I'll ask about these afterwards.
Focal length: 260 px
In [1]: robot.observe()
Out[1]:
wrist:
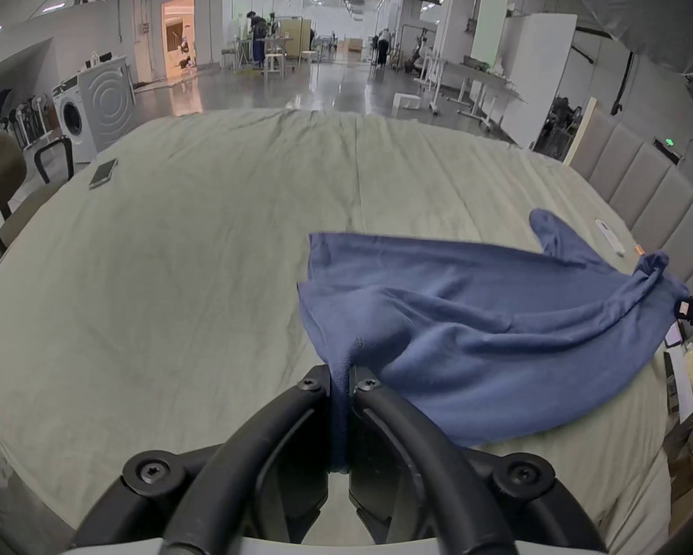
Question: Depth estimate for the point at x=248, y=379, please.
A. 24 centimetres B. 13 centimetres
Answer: A

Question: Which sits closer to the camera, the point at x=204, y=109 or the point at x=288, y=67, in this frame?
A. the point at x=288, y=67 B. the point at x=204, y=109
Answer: B

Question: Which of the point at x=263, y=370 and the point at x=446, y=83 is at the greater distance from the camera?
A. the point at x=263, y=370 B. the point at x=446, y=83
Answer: B

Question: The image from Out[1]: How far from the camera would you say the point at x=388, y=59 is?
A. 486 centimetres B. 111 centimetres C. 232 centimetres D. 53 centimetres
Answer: A

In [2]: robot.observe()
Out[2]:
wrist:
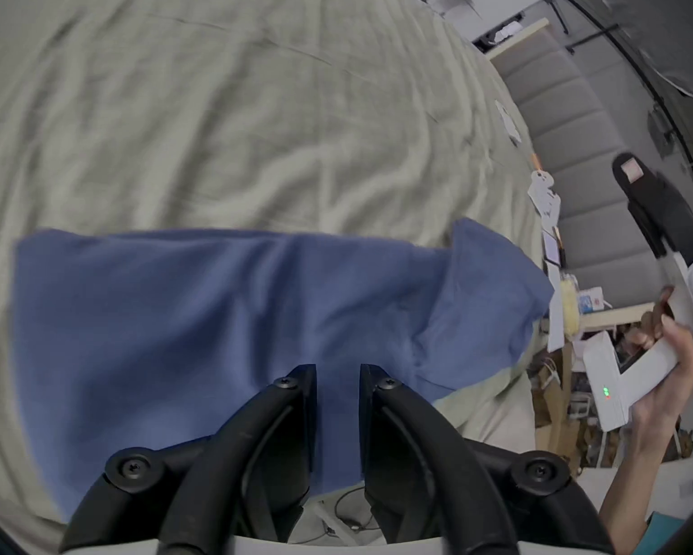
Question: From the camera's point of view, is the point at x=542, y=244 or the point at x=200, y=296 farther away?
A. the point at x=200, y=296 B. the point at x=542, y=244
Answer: B

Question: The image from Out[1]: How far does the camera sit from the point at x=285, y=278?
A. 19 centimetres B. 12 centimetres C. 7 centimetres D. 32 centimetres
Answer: D

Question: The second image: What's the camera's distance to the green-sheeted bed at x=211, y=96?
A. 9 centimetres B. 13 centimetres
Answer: B

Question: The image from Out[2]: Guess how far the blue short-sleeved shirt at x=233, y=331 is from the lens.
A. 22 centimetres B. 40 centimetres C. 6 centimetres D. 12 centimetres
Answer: D

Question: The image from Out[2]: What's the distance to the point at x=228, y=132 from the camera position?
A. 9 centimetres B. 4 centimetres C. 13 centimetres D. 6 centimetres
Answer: C

